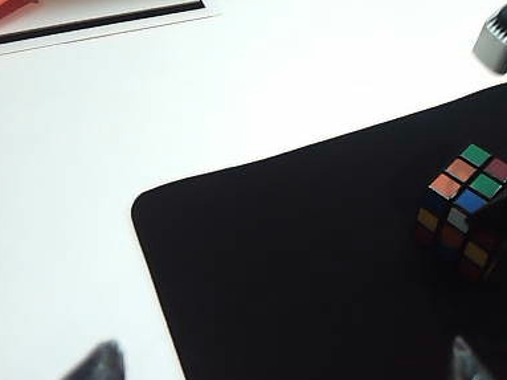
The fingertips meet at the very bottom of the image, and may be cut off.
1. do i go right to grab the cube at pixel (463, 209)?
yes
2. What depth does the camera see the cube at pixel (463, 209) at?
approximately 0.376 metres
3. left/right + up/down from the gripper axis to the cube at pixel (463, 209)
0.083 metres right, then 0.150 metres down
